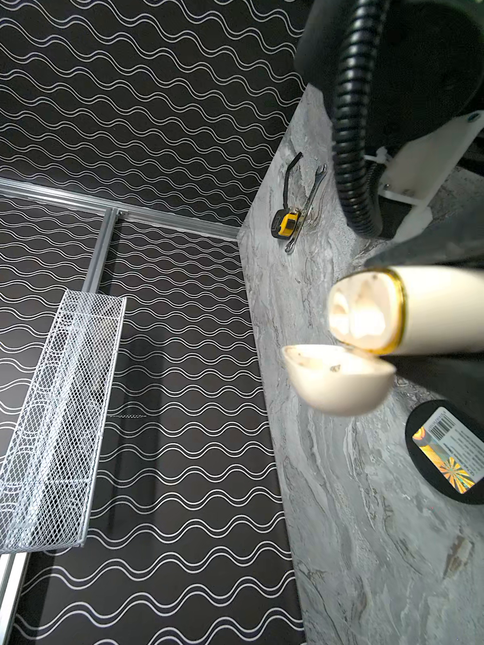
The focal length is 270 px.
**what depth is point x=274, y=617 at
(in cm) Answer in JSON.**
{"result_cm": 46.3}

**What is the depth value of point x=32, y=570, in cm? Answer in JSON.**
{"result_cm": 39.8}

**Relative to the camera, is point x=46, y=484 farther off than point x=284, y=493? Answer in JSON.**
{"result": false}

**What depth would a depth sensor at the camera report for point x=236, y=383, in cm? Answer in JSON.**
{"result_cm": 67.9}

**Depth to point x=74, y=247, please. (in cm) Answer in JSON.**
{"result_cm": 76.2}

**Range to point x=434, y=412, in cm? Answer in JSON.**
{"result_cm": 27.1}

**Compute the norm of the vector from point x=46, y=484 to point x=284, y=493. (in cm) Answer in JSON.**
{"result_cm": 36.4}

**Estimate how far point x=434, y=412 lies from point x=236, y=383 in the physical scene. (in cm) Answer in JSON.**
{"result_cm": 45.3}

